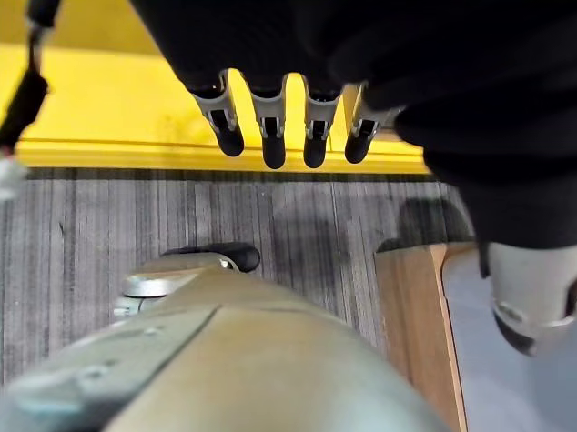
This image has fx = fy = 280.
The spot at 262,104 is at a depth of 11.7 centimetres.
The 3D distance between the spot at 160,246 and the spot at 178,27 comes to 55.8 centimetres.
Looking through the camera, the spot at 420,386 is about 51.3 centimetres away.
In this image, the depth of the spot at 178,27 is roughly 6.7 centimetres.
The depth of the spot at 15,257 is 50.2 centimetres.
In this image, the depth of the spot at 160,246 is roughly 56.6 centimetres.
